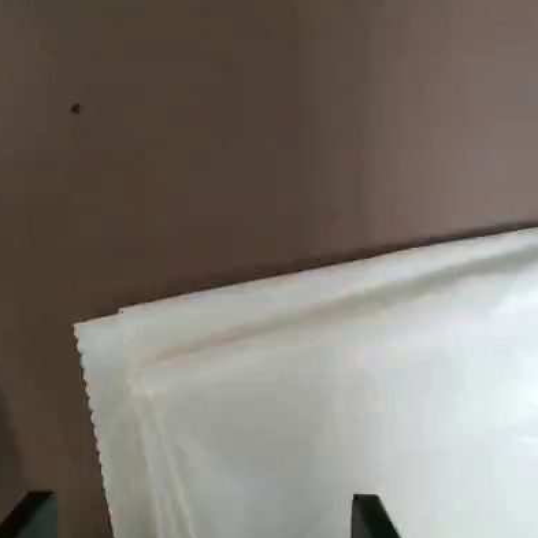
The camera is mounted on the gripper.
Project the fingertip-to-cloth @ column 385, row 405 vector onto the approach axis: how long is it?
Answer: Only counting the approach direction, the cloth @ column 385, row 405 is forward of the fingertip plane by 12.8 cm.
How far sideways must you move the gripper to be aligned with the cloth @ column 385, row 405?
Answer: The lateral move that lines the hand up with the cloth @ column 385, row 405 is 8.6 cm right.
